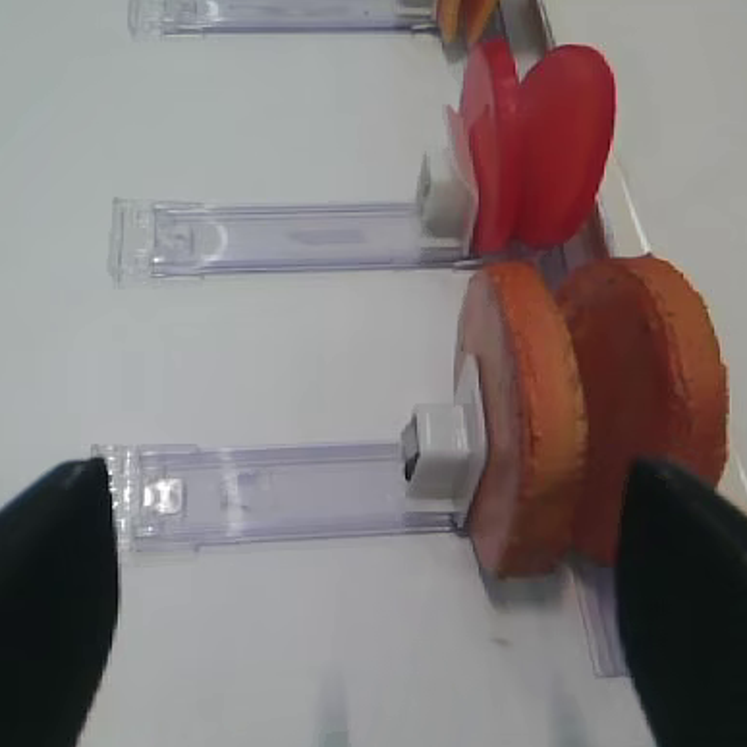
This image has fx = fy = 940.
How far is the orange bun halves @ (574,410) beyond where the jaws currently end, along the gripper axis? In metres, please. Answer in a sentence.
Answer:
The forward offset of the orange bun halves @ (574,410) from the gripper's fingertips along the gripper's axis is 0.117 metres.
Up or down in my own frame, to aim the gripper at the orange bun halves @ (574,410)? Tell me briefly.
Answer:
Move down.
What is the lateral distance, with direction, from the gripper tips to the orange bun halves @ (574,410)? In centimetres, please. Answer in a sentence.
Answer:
I need to move sideways to line up with the orange bun halves @ (574,410), and the move is 5.7 centimetres to the right.
